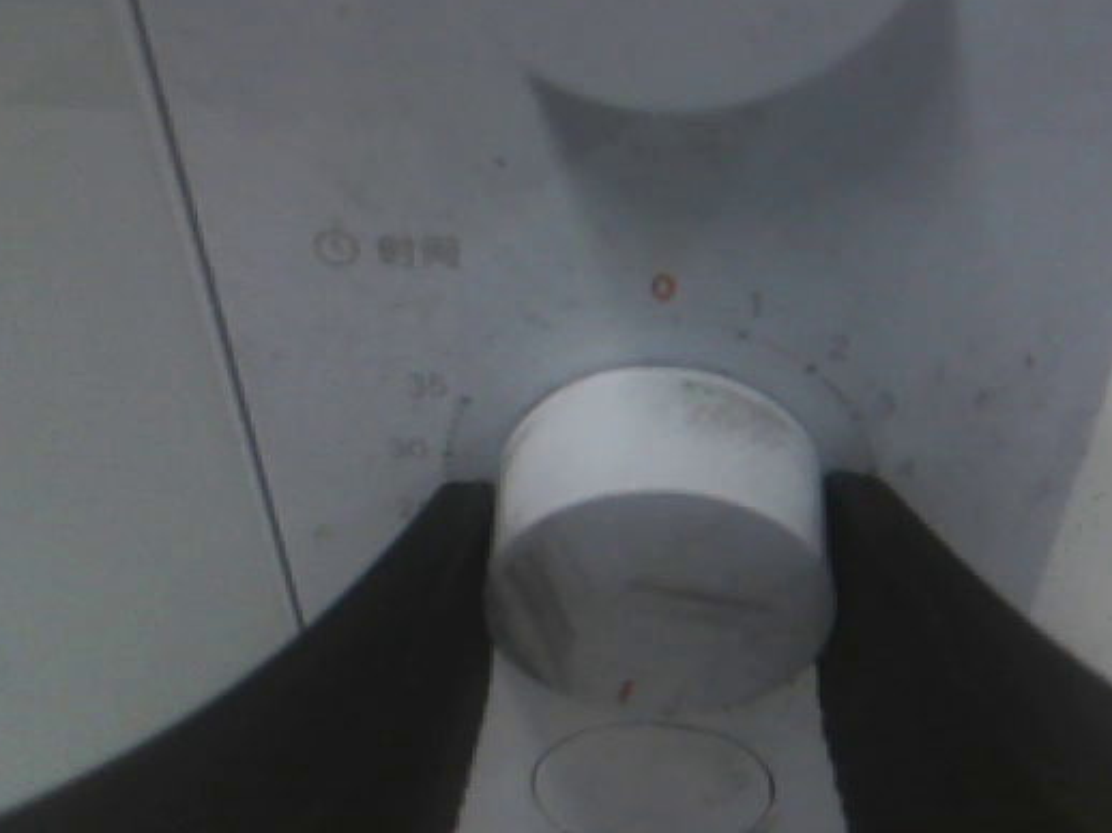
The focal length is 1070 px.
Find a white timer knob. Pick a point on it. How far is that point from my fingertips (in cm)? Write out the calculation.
Where the fingertips would meet: at (654, 554), depth ≈ 12.0 cm
White timer knob: at (666, 533), depth ≈ 10.2 cm
Forward = object depth − fingertip depth = 10.2 − 12.0 = -1.8 cm
Right of the fingertips ≈ 0.1 cm
Down from the fingertips ≈ -0.7 cm
Total distance = √(forward² + right² + down²) = √((-1.8)² + 0.1² + (-0.7)²) = 1.9 cm
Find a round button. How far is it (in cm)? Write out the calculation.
Location: (653, 780)
Edges: (533, 777), (771, 777)
Size in pixels = 771 − 533 = 238 px
Real size ≈ 3.4 cm
Depth = focal length × real size / size in pixels = 1070 × 3.4 / 238 = 15.3 cm
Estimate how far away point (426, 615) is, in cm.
8.7
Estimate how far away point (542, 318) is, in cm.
11.0
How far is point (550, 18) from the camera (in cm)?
7.5
